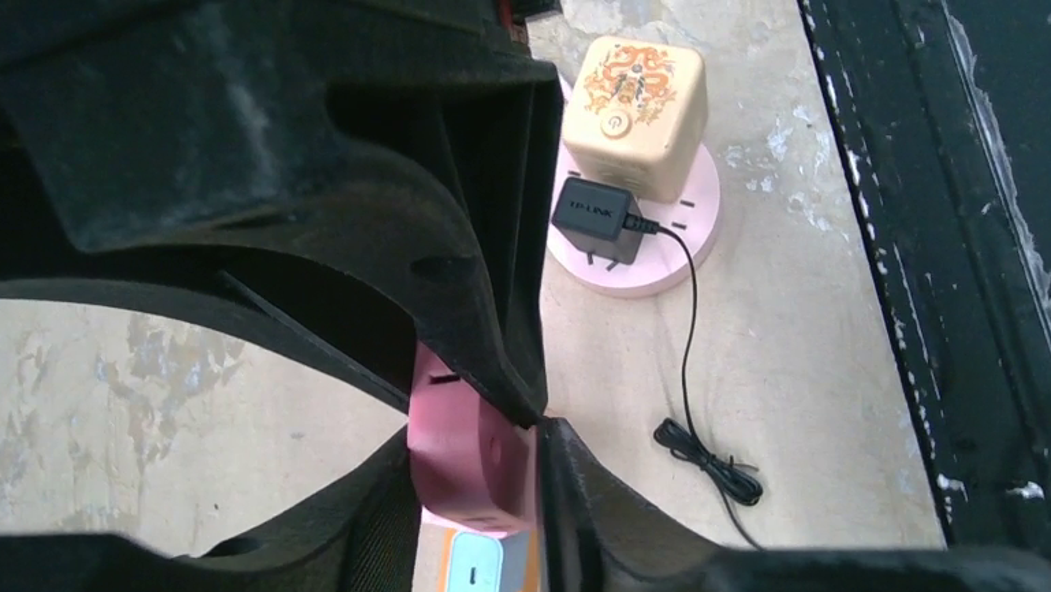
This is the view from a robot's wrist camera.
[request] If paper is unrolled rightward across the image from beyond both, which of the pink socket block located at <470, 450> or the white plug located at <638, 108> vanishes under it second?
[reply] The white plug.
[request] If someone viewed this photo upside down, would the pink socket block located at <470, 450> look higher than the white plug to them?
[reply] Yes.
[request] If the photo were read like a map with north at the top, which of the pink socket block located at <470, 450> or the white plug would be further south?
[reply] The pink socket block.
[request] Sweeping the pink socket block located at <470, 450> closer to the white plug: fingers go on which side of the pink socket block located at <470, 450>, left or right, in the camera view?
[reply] Left.
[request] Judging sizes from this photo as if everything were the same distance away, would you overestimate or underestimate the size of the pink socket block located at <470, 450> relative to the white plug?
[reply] Overestimate.
